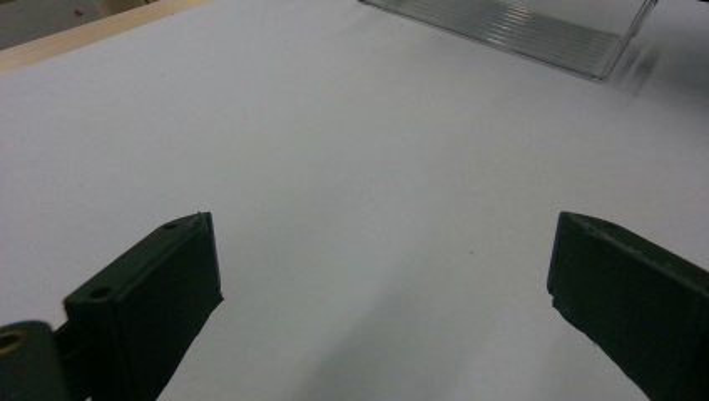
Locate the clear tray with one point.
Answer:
(535, 32)

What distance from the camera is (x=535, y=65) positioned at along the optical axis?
0.31 m

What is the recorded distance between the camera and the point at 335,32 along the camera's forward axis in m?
0.34

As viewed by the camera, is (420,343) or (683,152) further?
(683,152)

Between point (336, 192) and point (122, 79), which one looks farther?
point (122, 79)

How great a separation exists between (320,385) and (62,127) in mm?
239

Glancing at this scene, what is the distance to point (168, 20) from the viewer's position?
34.7 cm

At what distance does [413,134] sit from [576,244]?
17.2 centimetres

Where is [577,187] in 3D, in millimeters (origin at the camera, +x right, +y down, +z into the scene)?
(138, -8, 222)

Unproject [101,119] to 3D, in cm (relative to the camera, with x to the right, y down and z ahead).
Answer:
(-17.4, -5.6, 24.7)

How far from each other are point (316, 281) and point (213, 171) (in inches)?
3.91

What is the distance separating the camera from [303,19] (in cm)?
35.9

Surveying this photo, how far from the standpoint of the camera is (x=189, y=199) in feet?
0.67

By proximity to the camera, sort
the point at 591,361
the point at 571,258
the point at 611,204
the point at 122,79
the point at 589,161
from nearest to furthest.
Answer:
the point at 571,258 < the point at 591,361 < the point at 611,204 < the point at 589,161 < the point at 122,79

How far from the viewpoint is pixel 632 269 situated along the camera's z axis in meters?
0.07

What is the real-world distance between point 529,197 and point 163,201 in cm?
21.2

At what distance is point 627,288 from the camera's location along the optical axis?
0.07 metres

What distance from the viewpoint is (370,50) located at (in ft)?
1.06
